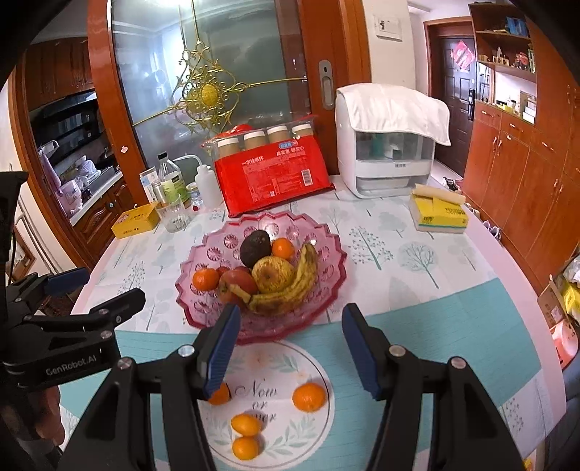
**Question:** From where the camera is, is the surface at x=395, y=132 the more distant one compared to the surface at x=233, y=361? Write 1 for yes and 0 for no.
**Answer:** 1

**Question:** Does the surface at x=249, y=206 or the round white plate at x=319, y=428 sit farther from the camera?
**Answer:** The surface at x=249, y=206.

**Question:** which of the surface at x=143, y=225 and the surface at x=146, y=319 does the camera see from farther away
**Answer:** The surface at x=143, y=225.

**Question:** How far away does the surface at x=270, y=103 sit from the point where this was shot?
**Answer:** About 56.9 cm.

**Question:** Find the distance between the round white plate at x=319, y=428 and the surface at x=233, y=361.
**Answer:** About 15.6 cm.

**Question:** For the log: distance between the surface at x=249, y=206 and the surface at x=270, y=103?
**Answer:** About 34.2 cm.

**Question:** need distance the surface at x=395, y=132 to the surface at x=341, y=186
**Answer:** About 25.0 cm.

**Question:** Find the depth of the surface at x=341, y=186.
**Answer:** About 62.5 cm.

